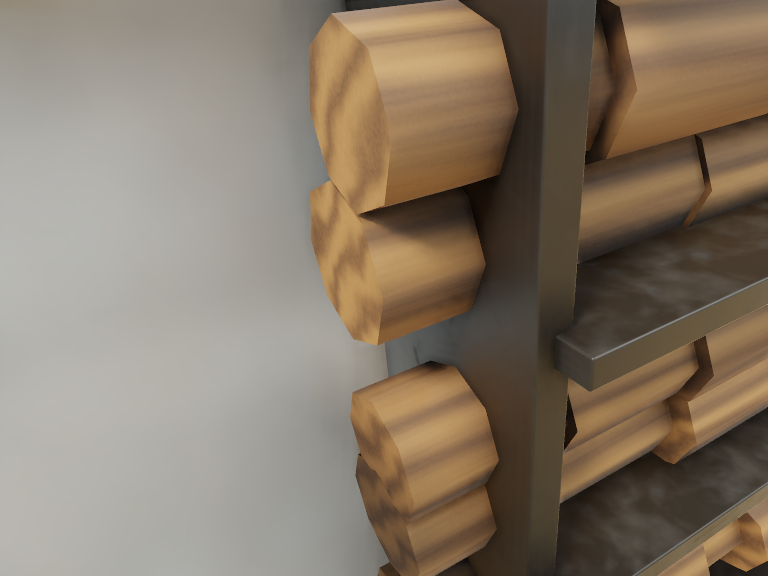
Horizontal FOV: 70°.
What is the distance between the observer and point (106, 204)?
15.44 inches

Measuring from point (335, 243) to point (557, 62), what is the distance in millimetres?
178

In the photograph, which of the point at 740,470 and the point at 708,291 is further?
the point at 740,470

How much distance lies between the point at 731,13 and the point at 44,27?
0.42 meters

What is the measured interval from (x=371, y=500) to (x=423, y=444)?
0.451 ft

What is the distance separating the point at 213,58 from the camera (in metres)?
0.39

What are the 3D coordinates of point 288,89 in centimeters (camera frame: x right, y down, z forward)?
(-7.3, -15.3, 42.2)

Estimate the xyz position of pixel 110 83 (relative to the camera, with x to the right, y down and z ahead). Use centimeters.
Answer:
(-18.3, -13.6, 36.6)

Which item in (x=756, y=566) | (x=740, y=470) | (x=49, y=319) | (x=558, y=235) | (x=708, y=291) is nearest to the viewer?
(x=558, y=235)

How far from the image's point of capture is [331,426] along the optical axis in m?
0.57

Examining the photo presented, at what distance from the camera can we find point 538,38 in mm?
258

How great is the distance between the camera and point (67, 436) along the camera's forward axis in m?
0.44

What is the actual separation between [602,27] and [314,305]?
0.32m

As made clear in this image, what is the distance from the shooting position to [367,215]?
1.069 feet

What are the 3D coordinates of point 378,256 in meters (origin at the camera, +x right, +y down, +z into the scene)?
(-0.003, -0.019, 0.324)

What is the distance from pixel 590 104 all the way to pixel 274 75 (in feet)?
0.76

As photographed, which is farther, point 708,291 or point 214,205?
point 214,205

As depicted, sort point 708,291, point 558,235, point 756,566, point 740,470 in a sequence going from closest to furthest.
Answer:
point 558,235
point 708,291
point 740,470
point 756,566

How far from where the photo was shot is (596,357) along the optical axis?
12.36 inches

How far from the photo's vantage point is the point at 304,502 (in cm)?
59.2

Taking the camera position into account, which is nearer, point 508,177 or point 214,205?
point 508,177

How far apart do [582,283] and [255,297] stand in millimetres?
266

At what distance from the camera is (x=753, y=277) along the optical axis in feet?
1.23
